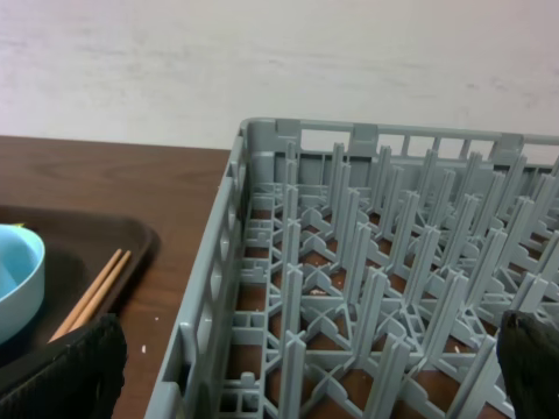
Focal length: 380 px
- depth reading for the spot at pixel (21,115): 0.611 m
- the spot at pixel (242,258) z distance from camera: 0.355 m
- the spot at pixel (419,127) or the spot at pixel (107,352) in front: the spot at pixel (107,352)
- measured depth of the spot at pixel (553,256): 0.310 m
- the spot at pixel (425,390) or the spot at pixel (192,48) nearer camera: the spot at pixel (425,390)
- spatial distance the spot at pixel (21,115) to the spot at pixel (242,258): 0.489 m
